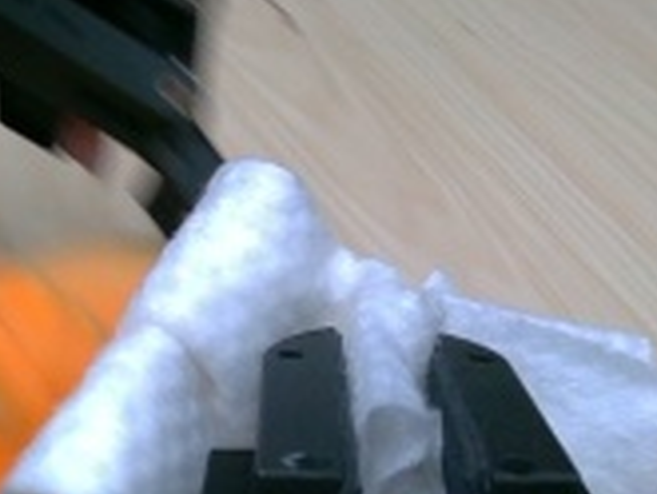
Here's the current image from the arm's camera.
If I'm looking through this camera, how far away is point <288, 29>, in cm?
Somewhere near 41.2cm.
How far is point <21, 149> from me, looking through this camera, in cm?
Estimated at 32.5cm.
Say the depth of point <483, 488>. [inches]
Looks like 2.9in.
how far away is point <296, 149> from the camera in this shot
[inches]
Close to 13.6in.
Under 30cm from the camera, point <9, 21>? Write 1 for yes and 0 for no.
1
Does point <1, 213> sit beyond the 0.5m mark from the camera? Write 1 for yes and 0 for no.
0
